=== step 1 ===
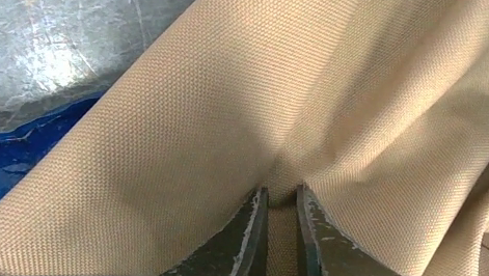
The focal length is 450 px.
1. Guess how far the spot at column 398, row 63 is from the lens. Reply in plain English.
Relative to the camera, the spot at column 398, row 63 sits at a depth of 13.5 cm.
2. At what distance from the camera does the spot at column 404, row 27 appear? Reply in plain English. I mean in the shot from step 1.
Relative to the camera, the spot at column 404, row 27 sits at a depth of 13.3 cm.
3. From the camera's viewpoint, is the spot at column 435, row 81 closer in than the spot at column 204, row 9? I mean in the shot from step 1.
no
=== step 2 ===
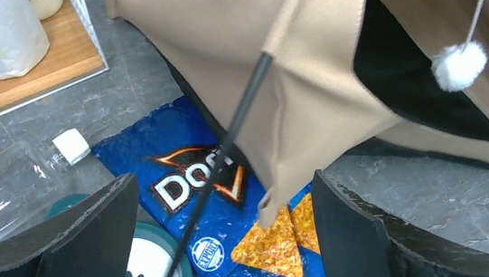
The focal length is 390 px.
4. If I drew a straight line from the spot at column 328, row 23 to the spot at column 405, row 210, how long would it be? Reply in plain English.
The straight-line distance between the spot at column 328, row 23 and the spot at column 405, row 210 is 27.4 cm.
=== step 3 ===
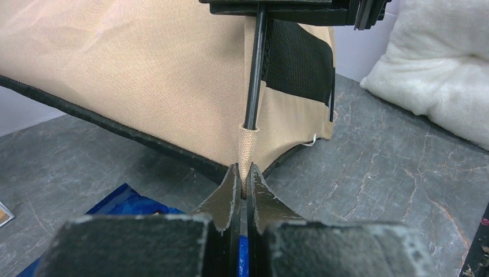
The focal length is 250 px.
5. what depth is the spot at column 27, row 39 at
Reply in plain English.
The spot at column 27, row 39 lies at roughly 23.6 cm from the camera.
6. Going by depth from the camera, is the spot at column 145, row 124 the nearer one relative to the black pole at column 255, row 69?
no
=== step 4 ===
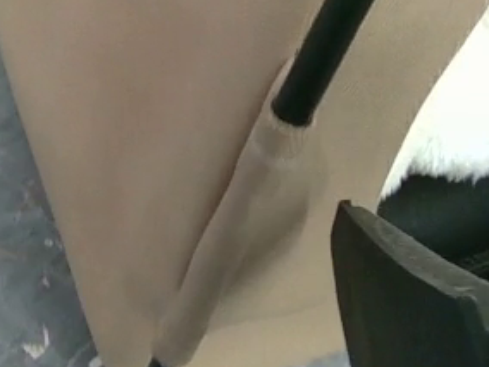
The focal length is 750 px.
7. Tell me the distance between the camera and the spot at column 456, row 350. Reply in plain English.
The depth at the spot at column 456, row 350 is 9.4 cm.
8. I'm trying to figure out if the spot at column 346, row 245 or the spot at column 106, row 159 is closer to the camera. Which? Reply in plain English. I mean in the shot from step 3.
Between the spot at column 106, row 159 and the spot at column 346, row 245, the nearer to the camera turns out to be the spot at column 346, row 245.
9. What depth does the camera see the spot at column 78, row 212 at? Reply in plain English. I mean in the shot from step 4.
The depth of the spot at column 78, row 212 is 24.4 cm.
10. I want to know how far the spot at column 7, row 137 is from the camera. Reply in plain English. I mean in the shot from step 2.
Judging by eye, the spot at column 7, row 137 is 43.8 cm from the camera.
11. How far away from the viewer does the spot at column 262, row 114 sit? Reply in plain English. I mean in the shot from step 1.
The depth at the spot at column 262, row 114 is 12.2 cm.
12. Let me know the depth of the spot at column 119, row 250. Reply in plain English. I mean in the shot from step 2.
The spot at column 119, row 250 sits 12.0 cm from the camera.
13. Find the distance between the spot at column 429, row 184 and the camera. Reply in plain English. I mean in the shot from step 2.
The picture puts the spot at column 429, row 184 at a depth of 43.8 cm.
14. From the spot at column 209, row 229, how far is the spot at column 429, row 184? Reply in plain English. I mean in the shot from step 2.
The segment joining the spot at column 209, row 229 and the spot at column 429, row 184 has a length of 25.2 cm.
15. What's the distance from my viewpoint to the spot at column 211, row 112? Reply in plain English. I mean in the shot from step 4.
From the lens, the spot at column 211, row 112 is about 16.1 cm away.
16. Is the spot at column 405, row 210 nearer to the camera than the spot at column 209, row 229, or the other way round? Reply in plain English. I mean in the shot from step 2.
Looking at the spot at column 209, row 229 and the spot at column 405, row 210, the camera sits closer to the spot at column 209, row 229.
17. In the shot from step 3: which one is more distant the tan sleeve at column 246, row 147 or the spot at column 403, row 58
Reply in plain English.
Comparing the spot at column 403, row 58 and the tan sleeve at column 246, row 147, the more distant object is the spot at column 403, row 58.
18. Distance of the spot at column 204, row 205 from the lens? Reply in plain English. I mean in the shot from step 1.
The distance between the lens and the spot at column 204, row 205 is 12.7 cm.
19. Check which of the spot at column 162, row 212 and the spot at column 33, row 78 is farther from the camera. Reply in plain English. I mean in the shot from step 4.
Checking the spot at column 162, row 212 against the spot at column 33, row 78, the farther from the camera turns out to be the spot at column 33, row 78.
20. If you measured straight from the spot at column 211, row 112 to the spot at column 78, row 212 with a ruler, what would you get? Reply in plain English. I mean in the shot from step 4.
In the real scene, the spot at column 211, row 112 and the spot at column 78, row 212 are separated by 9.9 cm, point to point.
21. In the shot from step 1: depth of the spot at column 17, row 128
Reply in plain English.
From the lens, the spot at column 17, row 128 is about 13.4 cm away.
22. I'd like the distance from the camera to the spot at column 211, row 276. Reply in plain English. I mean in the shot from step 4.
Looking through the camera, the spot at column 211, row 276 is about 15.6 cm away.
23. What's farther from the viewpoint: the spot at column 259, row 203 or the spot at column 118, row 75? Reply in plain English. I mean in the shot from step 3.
When the spot at column 259, row 203 and the spot at column 118, row 75 are compared by camera distance, the farther is the spot at column 118, row 75.
